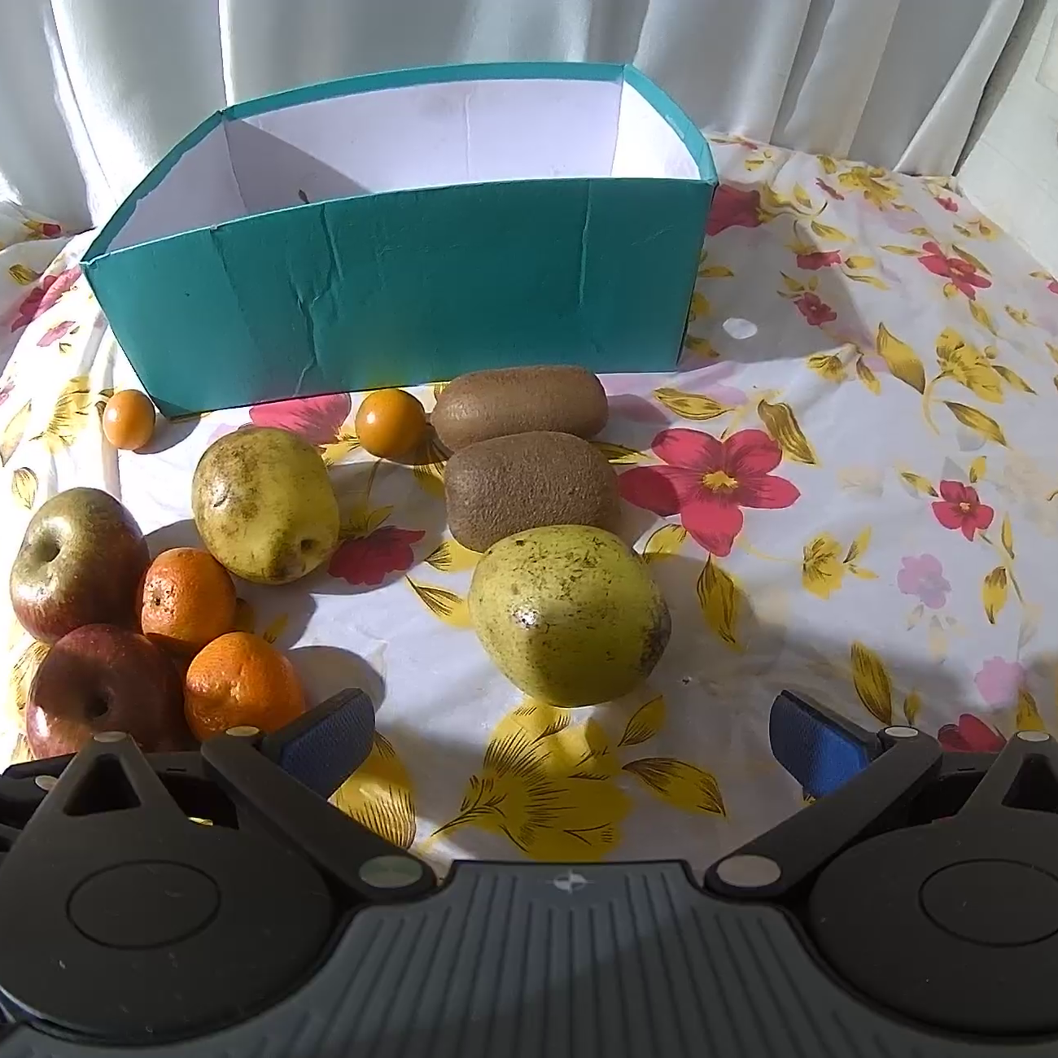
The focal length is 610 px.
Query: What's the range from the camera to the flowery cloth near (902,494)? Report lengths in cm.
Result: 26.7 cm.
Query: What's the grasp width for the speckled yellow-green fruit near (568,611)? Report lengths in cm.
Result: Around 5.5 cm across.
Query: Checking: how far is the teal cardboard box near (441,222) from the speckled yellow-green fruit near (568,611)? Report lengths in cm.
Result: About 15.2 cm.
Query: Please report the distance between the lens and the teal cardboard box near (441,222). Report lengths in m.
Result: I'd estimate 0.203 m.
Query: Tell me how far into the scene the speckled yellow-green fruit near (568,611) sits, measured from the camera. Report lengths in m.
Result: Close to 0.172 m.
